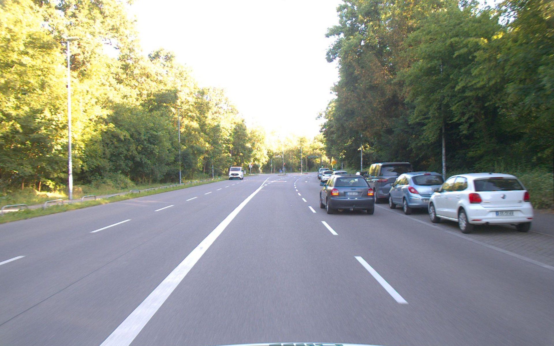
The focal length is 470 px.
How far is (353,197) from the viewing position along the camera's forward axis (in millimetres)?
15772

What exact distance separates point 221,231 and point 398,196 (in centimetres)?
899

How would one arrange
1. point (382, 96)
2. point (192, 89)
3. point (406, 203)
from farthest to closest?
point (192, 89), point (382, 96), point (406, 203)

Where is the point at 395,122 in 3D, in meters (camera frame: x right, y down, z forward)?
(7.14, -2.87, 29.19)

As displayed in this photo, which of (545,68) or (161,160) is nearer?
(545,68)

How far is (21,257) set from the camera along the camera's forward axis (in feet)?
26.8

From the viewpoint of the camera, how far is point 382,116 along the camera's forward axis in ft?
115

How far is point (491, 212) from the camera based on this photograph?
11.4 metres

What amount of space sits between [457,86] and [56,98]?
71.1 feet

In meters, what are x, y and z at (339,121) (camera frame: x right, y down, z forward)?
(5.02, -4.05, 40.47)

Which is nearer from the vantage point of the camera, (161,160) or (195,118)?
(161,160)

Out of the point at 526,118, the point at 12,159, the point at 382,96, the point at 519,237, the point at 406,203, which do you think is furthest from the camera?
the point at 382,96

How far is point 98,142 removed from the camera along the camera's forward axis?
116 ft

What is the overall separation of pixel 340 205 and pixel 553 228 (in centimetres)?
627

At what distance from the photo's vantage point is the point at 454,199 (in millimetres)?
12666

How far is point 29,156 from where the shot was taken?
27107 mm

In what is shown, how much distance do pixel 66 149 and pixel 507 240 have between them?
23882mm

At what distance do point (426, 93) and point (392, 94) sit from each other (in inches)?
424

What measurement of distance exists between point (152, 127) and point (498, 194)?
34.7m

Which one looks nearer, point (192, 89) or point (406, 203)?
point (406, 203)

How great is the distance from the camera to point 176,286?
616cm

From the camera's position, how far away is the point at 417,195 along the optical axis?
1655 centimetres

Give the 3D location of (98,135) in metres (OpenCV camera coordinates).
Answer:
(-12.84, -2.35, 32.67)
